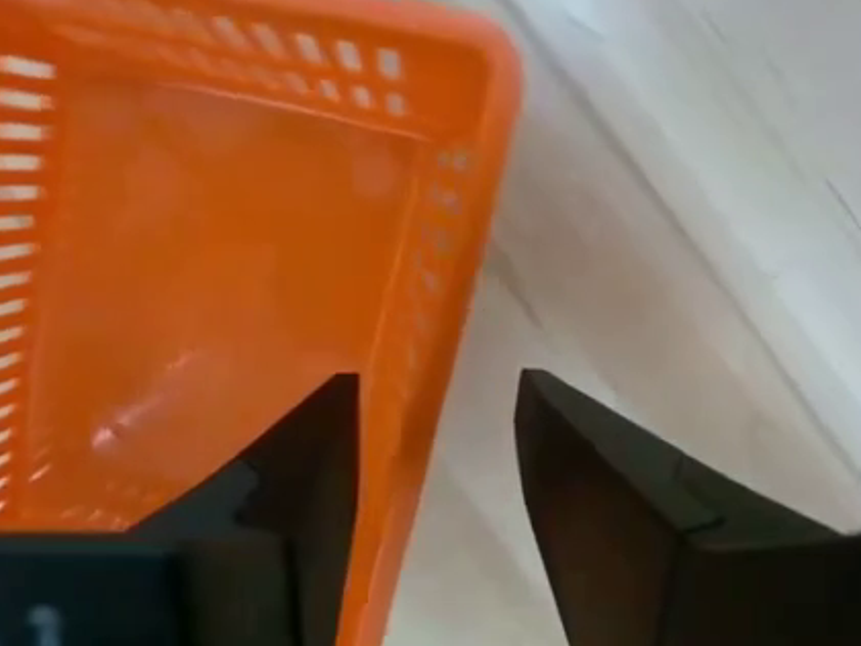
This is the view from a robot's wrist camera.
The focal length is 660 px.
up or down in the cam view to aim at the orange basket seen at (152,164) up
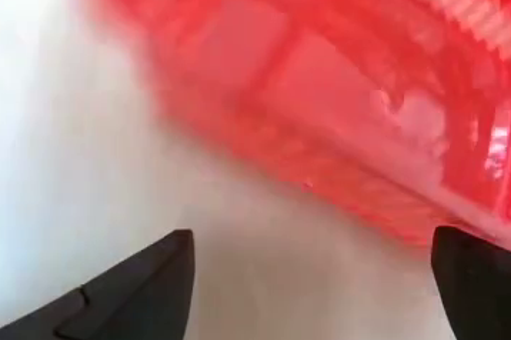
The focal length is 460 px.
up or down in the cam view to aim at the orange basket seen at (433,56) up
